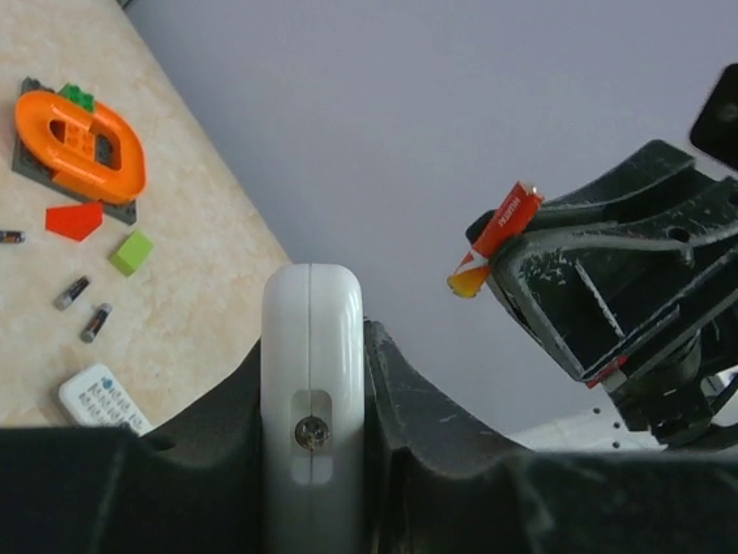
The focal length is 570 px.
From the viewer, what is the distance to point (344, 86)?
80.7cm

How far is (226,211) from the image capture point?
2.464ft

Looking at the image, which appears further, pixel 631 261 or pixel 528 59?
pixel 528 59

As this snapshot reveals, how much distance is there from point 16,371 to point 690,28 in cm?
79.3

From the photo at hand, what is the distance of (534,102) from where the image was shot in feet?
2.475

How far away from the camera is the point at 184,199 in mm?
683

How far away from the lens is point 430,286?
2.823 ft

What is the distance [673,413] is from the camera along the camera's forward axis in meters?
0.345

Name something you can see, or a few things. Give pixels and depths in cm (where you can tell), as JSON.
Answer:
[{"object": "orange ring", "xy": [80, 144]}, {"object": "spare batteries", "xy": [72, 290], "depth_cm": 46.0}, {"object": "red battery", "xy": [498, 237], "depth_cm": 19.0}]

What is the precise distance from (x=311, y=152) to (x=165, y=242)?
0.311 meters

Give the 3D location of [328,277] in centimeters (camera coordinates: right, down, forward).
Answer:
(-0.7, 0.0, 9.3)

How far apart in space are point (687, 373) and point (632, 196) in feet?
0.443

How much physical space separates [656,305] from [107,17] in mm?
788

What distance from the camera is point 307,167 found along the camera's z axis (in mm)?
852

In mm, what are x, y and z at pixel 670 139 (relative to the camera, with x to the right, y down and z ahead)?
(377, -173, 730)

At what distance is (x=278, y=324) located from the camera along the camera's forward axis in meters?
0.090

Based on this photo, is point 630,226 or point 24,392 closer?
point 630,226

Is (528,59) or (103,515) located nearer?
(103,515)
